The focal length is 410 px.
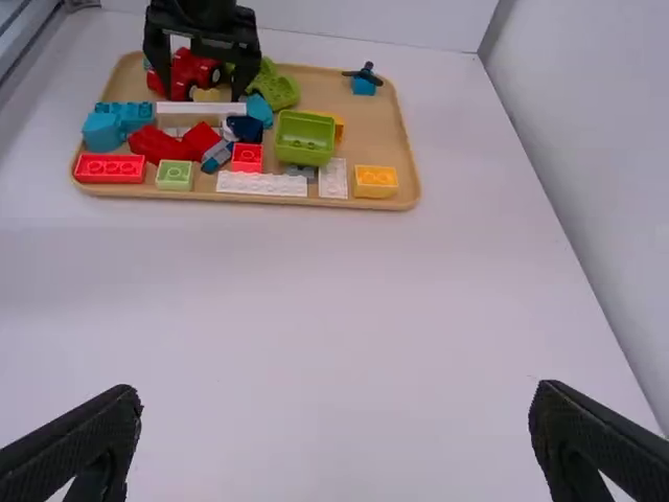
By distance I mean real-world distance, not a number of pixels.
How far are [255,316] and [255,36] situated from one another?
28.4 centimetres

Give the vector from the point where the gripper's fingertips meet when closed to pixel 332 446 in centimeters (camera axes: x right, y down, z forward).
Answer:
(-0.3, 11.1, 21.8)

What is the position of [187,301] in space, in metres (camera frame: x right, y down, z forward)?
(-0.132, 0.041, 0.365)

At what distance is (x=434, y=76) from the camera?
0.66m

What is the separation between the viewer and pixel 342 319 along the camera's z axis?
1.239 ft

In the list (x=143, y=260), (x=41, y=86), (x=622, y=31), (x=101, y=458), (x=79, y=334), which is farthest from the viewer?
(x=41, y=86)

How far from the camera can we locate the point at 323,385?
33.9 cm

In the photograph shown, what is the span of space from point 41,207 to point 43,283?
0.09m

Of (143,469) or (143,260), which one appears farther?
(143,260)

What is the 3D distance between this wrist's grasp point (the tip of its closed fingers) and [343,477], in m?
0.24

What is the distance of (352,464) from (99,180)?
1.185 feet

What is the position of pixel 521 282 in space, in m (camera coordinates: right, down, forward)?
(0.198, 0.029, 0.436)

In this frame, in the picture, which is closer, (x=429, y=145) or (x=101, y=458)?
(x=101, y=458)

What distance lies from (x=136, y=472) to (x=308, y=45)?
2.053 ft

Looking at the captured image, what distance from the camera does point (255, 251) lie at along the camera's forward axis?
407mm

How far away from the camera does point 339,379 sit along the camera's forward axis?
345mm

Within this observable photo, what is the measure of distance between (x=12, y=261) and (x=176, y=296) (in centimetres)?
14.8

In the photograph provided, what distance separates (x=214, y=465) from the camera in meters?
0.29

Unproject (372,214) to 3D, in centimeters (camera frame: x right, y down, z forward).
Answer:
(4.1, -4.6, 46.0)

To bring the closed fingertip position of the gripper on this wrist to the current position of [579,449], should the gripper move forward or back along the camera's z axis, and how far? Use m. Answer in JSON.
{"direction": "back", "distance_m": 0.018}

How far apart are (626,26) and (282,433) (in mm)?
549

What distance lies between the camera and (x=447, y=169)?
527 mm

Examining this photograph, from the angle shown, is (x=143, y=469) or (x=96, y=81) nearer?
(x=143, y=469)

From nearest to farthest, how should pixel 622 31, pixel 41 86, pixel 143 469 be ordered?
pixel 143 469 < pixel 622 31 < pixel 41 86

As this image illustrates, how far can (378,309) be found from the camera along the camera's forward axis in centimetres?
39.0

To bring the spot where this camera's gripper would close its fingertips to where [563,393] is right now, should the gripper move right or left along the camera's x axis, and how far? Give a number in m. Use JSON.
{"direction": "right", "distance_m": 0.045}

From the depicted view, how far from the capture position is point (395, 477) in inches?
12.07
